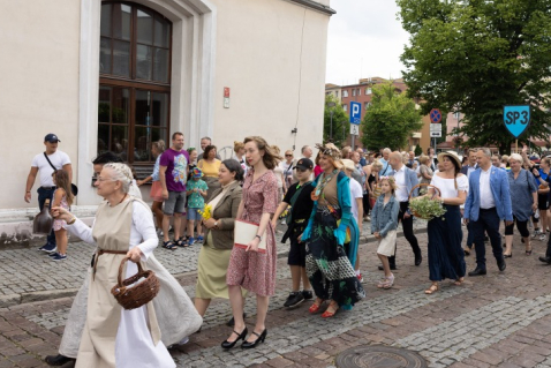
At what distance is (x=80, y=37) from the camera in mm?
9937

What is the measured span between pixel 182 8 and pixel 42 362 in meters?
8.77

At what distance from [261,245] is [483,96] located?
23404 millimetres

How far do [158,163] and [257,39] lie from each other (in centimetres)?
472

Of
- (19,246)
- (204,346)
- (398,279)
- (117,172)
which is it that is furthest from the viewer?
(19,246)

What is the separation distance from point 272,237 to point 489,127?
22.6m

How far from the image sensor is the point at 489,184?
8097 millimetres

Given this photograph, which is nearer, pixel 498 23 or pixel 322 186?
pixel 322 186

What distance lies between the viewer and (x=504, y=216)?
8.10 meters

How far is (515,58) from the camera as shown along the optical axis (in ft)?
79.0

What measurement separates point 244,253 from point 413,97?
2645cm

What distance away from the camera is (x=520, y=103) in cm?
2488

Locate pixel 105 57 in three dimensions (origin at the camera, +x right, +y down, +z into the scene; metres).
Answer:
(-3.39, -2.54, 11.08)

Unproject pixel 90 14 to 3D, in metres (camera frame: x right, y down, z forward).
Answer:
(-3.34, -3.08, 10.05)

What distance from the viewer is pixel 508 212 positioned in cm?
823

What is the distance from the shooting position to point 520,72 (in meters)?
24.0

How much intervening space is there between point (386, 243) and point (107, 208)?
4450mm

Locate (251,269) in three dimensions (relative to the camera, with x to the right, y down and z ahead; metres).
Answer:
(-0.21, 0.79, 5.04)

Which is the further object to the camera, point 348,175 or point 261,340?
point 348,175

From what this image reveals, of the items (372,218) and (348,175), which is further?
(372,218)

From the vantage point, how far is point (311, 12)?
47.3 ft

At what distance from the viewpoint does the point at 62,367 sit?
461cm

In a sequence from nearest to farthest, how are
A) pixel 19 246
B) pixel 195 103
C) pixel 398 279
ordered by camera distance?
1. pixel 398 279
2. pixel 19 246
3. pixel 195 103
